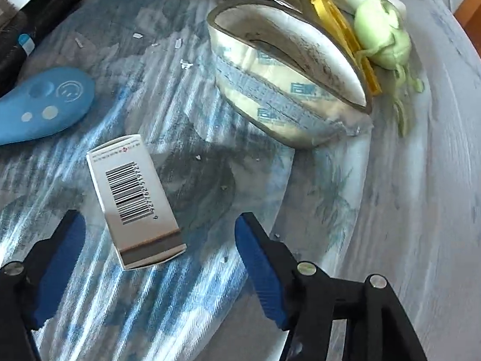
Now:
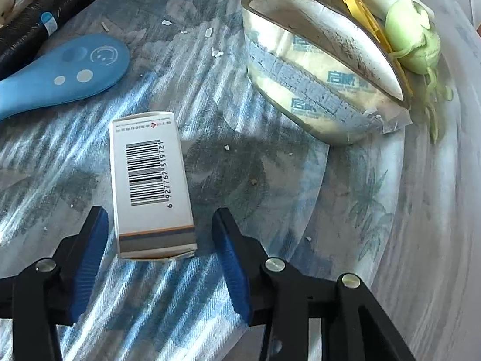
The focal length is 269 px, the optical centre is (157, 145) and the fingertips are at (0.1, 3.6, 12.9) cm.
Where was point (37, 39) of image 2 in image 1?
[17, 62]
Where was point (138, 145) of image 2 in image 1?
[116, 170]
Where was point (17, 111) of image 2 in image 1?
out of view
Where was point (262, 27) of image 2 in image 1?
[227, 42]
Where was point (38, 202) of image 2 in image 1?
[33, 220]
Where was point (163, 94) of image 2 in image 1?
[137, 110]
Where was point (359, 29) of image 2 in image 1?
[324, 35]
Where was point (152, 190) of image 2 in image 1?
[137, 208]
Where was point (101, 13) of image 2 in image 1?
[74, 28]
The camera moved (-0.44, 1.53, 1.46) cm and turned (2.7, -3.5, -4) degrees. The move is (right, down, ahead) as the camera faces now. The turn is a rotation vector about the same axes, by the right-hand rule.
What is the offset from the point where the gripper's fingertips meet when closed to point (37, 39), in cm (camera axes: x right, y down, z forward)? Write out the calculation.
In image 1: (17, 62)
Lens distortion: large, but it mostly cancels out here
Without the rotation = (17, 62) rotated by (-2.7, 3.5, 4) degrees = (44, 69)
Shift in y = 69 − 39 = 30 px
Pixels from centre = 69 − 145 = -76 px
Depth = (focal length × move down − pixels from centre × move ahead) / shift = (269 × 1.53 − (-76) × 1.46) / 30 = (411.57 − (-110.96)) / 30 = 522.53 / 30 = 17.4 cm
Right of the camera ≈ -8.9 cm
Down from the camera ≈ -7.9 cm
Offset = (right, down, depth) − fingertips = (-8.9, -7.9, 17.4) − (0.1, 3.6, 12.9) = (-9.0, -11.5, 4.5) cm
If I closed now, would that point be between the fingertips? no
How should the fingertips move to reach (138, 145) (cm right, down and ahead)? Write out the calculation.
In image 1: (116, 170)
Lens distortion: small
Without the rotation = (116, 170) rotated by (-2.7, 3.5, 4) degrees = (130, 180)
Shift in y = 180 − 145 = 35 px
Pixels from centre = 180 − 145 = 35 px
Depth = (focal length × move down − pixels from centre × move ahead) / shift = (269 × 1.53 − 35 × 1.46) / 35 = (411.57 − 51.1) / 35 = 360.47 / 35 = 10.3 cm
Right of the camera = (x − centre x) × depth / focal length = (138 − 157) × 10.3 / 269 = -0.7 cm
Down from the camera = (y − centre y) × depth / focal length = (145 − 145) × 10.3 / 269 = 0.0 cm
Offset = (right, down, depth) − fingertips = (-0.7, 0.0, 10.3) − (0.1, 3.6, 12.9) = (-0.8, -3.6, -2.6) cm
If I closed now, would that point be between the fingertips? no
